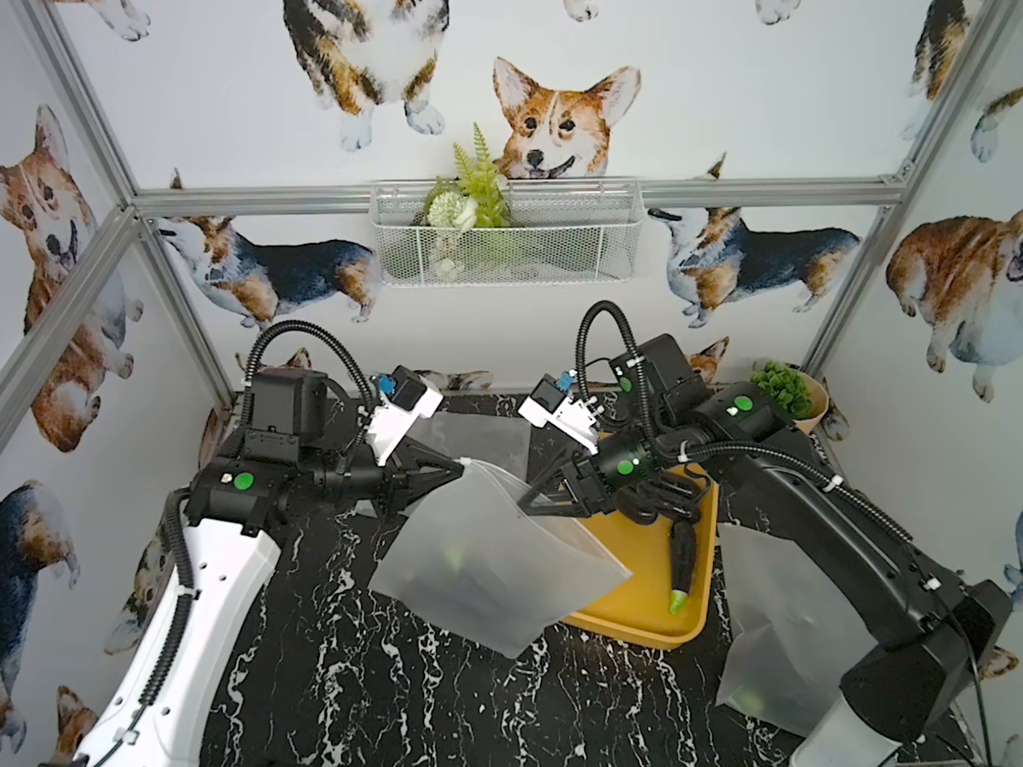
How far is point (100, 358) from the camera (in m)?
0.872
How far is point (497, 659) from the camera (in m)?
0.886
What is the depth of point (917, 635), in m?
0.441
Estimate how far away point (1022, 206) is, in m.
0.776
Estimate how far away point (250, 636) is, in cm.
92.4
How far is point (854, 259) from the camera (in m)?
1.062
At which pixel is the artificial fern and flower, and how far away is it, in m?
(476, 197), 0.833 m
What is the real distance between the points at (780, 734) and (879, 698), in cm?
40.0
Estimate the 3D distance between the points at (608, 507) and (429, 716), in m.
0.444
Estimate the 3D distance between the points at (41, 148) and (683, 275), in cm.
97.1
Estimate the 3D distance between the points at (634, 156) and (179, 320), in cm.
81.9
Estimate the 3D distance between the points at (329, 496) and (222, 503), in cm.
11.7
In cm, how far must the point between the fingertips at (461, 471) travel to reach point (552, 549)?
13.0
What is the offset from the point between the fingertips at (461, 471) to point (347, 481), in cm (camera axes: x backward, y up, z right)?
8.6, -0.6, -10.4
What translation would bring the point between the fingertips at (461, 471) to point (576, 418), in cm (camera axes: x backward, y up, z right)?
3.4, 5.6, 12.1
